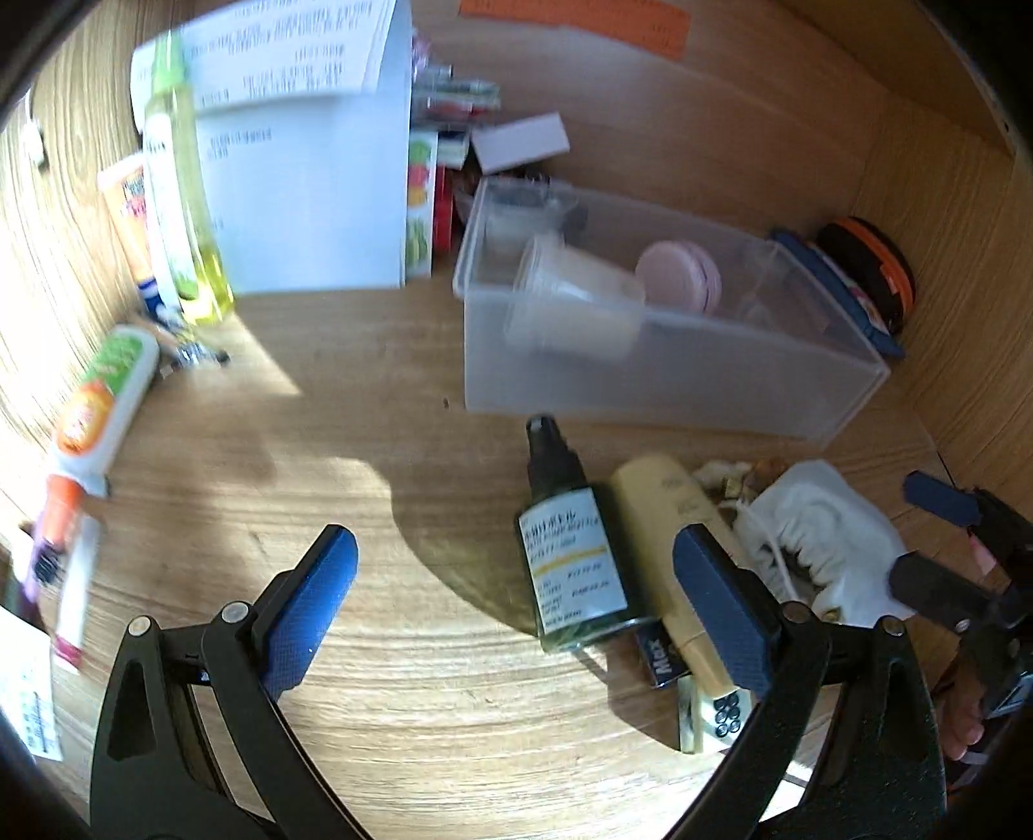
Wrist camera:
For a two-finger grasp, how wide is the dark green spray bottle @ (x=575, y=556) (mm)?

34 millimetres

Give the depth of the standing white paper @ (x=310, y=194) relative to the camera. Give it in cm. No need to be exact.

21 centimetres

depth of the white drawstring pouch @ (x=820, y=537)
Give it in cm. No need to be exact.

13 centimetres

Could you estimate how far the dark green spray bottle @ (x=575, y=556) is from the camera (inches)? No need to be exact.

5 inches

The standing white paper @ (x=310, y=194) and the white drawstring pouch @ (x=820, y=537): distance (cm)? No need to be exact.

34 centimetres

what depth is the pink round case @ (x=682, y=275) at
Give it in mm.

235 millimetres

